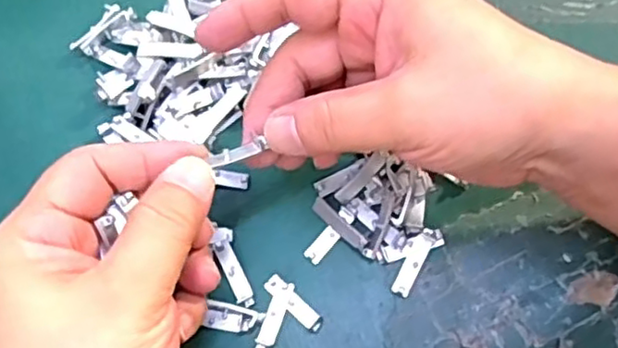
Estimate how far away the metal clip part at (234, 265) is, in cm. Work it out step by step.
Edges: (216, 223), (243, 304)
True size ~ 3.6 cm
Size in pixels = sqrt((243 - 216)**2 + (304 - 223)**2) = 85 px
Focal length ~ 660 px
Depth = focal length * true size / size in pixels = 660 * 3.6 / 85 = 28.0 cm
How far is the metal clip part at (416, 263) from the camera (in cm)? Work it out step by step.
Edges: (429, 229), (399, 295)
True size ~ 3.0 cm
Size in pixels = sqrt((429 - 399)**2 + (295 - 229)**2) = 72 px
Depth = focal length * true size / size in pixels = 660 * 3.0 / 72 = 27.5 cm
